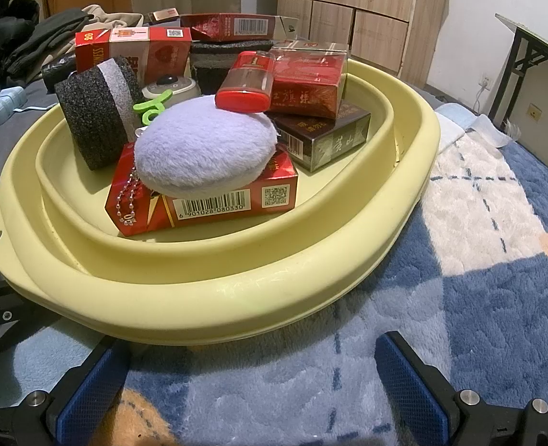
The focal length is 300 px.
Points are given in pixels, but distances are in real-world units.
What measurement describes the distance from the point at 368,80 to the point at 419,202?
0.113 metres

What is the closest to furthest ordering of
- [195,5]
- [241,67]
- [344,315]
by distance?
[344,315]
[241,67]
[195,5]

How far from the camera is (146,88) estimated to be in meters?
0.178

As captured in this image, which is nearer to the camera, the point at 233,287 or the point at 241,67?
the point at 233,287

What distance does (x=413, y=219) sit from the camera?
138mm

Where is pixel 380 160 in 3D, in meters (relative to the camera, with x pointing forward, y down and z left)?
(0.132, -0.030, -0.051)

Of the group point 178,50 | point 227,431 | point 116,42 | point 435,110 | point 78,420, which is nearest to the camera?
point 78,420

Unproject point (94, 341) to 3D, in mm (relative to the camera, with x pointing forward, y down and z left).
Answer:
(92, 45, 69)

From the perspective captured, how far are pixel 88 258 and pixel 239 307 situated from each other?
0.071 metres

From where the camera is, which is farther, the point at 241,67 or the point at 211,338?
the point at 241,67

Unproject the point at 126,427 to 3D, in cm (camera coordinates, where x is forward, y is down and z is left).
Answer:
(7.2, 6.8, 4.9)

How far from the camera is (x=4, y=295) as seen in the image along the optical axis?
0.083 metres

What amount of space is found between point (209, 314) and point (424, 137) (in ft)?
0.416

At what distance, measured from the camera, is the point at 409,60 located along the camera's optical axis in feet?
4.538

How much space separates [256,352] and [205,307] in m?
0.037

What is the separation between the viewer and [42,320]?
93 millimetres

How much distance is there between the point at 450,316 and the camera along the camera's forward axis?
104 millimetres

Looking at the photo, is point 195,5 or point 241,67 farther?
point 195,5

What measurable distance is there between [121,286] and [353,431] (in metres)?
0.087

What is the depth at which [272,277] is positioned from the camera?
77 mm

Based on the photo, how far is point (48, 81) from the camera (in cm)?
27.1

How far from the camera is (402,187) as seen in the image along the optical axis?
104mm

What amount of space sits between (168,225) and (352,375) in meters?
0.102
